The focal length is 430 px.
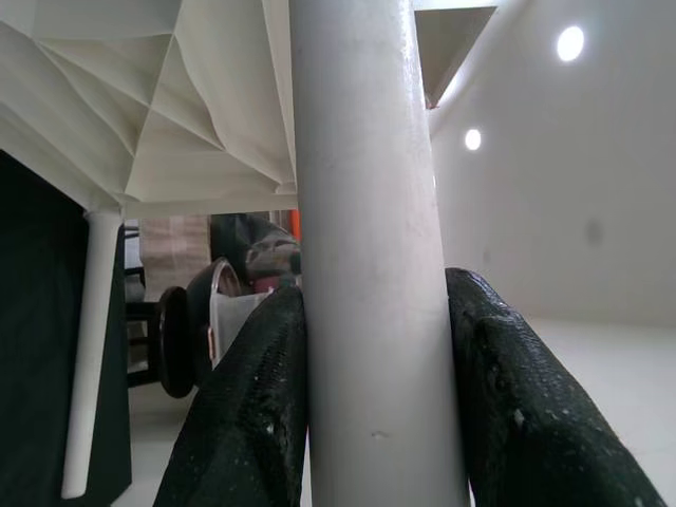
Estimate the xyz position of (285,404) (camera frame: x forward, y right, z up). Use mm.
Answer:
(65, -8, -23)

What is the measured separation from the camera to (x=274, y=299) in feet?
0.287

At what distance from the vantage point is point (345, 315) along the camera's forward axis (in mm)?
77

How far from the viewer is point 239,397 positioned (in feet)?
0.202

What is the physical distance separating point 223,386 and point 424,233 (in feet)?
0.148

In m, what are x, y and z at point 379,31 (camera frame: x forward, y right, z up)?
(0.088, 0.009, 0.045)

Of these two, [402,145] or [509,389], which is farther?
[402,145]

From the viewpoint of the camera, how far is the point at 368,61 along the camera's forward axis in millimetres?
86

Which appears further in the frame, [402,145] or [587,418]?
[402,145]

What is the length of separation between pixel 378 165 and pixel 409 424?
4.7cm

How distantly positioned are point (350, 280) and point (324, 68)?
0.145 ft

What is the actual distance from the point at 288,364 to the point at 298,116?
5.3 centimetres

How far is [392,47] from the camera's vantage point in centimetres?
8.8

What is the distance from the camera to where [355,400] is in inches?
2.88

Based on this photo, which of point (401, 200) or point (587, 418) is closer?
point (587, 418)

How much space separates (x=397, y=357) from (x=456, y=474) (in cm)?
2.2

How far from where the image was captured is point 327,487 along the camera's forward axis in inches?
2.93

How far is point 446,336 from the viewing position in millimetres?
79

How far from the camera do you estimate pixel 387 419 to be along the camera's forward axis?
0.071 m

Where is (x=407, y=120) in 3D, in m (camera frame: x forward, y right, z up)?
(0.087, 0.014, 0.026)
